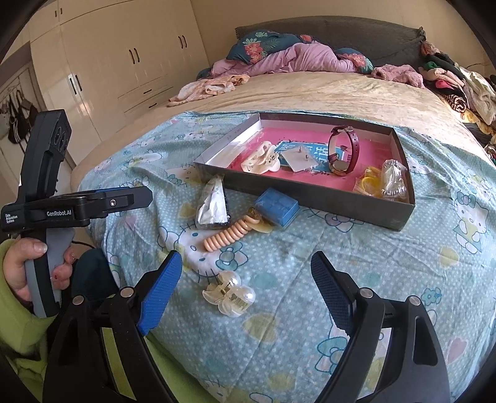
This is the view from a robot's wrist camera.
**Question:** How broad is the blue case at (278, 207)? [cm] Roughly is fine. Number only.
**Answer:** 5

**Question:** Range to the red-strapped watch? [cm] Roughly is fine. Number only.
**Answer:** 25

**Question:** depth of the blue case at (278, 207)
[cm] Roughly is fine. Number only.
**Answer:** 20

